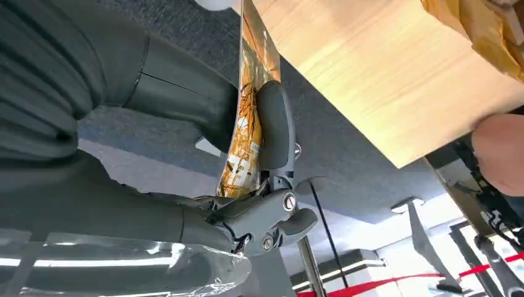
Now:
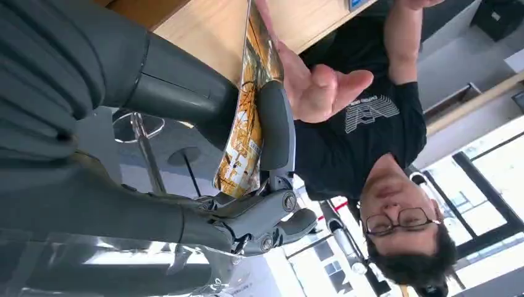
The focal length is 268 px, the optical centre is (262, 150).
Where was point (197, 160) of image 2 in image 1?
[323, 190]
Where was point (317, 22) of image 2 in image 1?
out of view
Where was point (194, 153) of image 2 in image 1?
[320, 182]
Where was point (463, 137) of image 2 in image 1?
out of view
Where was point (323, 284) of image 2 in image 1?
out of view
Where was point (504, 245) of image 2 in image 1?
out of view
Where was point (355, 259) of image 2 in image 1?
out of view
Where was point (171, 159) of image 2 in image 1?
[298, 187]
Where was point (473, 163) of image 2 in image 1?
out of view
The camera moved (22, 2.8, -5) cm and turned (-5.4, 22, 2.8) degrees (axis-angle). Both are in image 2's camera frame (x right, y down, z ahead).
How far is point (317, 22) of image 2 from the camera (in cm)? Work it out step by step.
In image 1: out of view, so can't triangulate
Estimated depth ≈ 54.2 cm
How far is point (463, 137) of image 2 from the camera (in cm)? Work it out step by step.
In image 1: out of view, so can't triangulate
Estimated depth ≈ 225.1 cm
